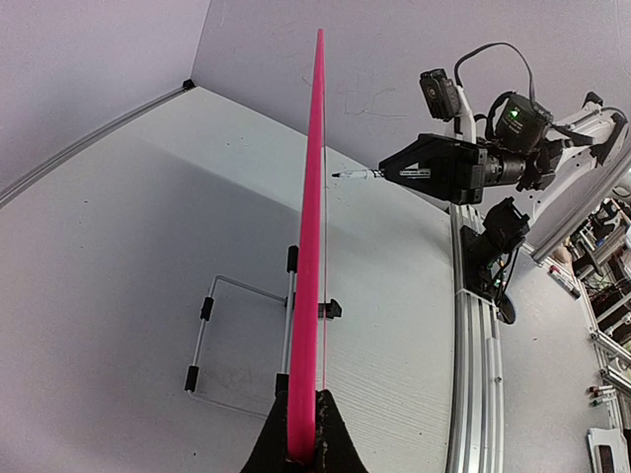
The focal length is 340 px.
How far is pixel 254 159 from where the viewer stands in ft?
2.042

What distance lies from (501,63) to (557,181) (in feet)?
0.919

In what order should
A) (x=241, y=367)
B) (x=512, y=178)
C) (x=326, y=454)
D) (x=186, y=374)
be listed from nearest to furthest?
1. (x=326, y=454)
2. (x=186, y=374)
3. (x=241, y=367)
4. (x=512, y=178)

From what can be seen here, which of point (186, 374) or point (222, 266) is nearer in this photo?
point (186, 374)

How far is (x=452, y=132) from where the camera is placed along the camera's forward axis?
1.159 feet

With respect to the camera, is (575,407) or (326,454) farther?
(575,407)

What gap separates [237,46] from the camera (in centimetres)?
70.5

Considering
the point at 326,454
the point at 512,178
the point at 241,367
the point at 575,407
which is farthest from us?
the point at 575,407

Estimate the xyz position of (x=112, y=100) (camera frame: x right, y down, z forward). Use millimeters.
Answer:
(-401, -268, 543)

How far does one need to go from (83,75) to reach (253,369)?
540 mm

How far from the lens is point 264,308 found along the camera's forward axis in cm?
41.7

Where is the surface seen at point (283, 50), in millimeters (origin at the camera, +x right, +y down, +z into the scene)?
(-71, -425, 689)

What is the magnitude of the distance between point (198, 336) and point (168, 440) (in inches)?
4.93

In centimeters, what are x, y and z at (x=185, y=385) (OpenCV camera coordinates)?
(-13.6, 15.8, 31.3)

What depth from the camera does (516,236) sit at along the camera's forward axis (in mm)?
556

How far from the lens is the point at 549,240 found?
766 mm

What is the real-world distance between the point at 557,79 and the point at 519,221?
34.9cm

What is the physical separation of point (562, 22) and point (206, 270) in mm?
829

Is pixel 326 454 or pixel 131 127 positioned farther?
pixel 131 127

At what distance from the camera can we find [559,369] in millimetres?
540

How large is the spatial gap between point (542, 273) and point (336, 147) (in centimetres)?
65.4

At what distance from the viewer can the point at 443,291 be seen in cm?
57.4

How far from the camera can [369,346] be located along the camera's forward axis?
43.8 centimetres
